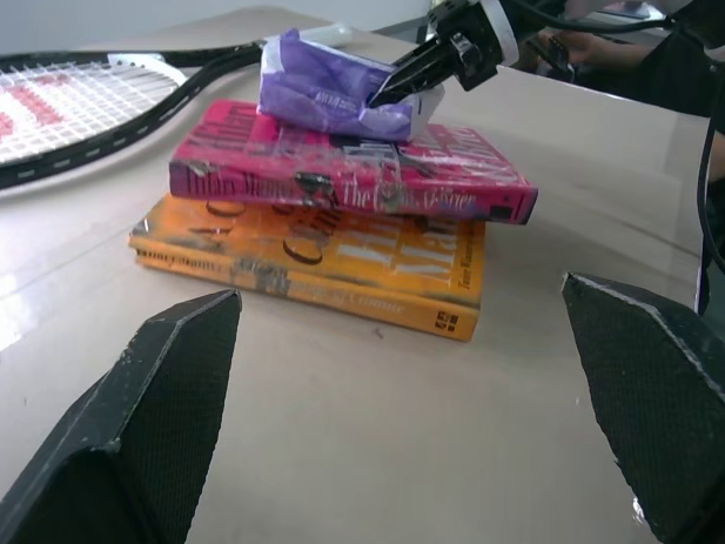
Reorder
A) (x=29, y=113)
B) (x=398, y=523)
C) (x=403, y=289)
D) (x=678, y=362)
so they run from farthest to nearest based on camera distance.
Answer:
(x=29, y=113) > (x=403, y=289) > (x=398, y=523) > (x=678, y=362)

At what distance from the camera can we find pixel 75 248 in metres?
0.30

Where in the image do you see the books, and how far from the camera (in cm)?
(335, 174), 27.7 cm

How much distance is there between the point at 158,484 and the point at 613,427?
76mm

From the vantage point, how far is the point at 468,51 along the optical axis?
30.5cm

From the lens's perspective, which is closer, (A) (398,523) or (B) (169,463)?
(B) (169,463)

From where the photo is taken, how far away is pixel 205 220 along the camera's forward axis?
1.013ft

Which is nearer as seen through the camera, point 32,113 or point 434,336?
point 434,336

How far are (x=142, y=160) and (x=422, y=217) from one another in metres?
0.25

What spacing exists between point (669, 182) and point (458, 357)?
0.33 metres

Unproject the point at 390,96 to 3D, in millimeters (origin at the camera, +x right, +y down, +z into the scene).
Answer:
(20, -125, 332)

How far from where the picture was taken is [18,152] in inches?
14.67

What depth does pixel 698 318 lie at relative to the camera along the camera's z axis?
71 mm

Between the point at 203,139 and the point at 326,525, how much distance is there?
237 millimetres

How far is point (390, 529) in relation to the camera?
0.626ft

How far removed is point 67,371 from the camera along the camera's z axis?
23.3cm

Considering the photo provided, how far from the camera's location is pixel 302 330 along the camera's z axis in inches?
10.63

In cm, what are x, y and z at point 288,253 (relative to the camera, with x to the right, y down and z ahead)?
(-4.6, -1.2, 29.0)
